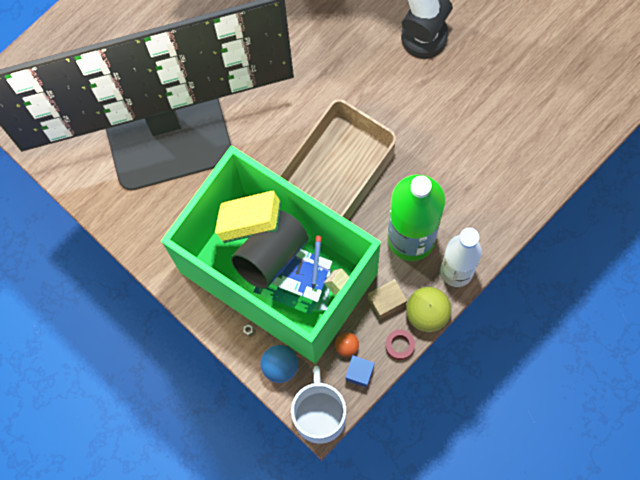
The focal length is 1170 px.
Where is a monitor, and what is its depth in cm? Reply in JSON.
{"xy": [151, 90], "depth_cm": 197.2}
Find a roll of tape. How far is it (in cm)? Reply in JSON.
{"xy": [404, 335], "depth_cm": 206.8}
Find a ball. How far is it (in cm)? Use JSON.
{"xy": [279, 363], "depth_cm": 201.2}
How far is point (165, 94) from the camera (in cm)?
200.3
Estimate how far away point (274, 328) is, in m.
1.998
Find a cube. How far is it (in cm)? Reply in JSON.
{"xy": [336, 281], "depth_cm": 199.2}
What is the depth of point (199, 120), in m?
2.195
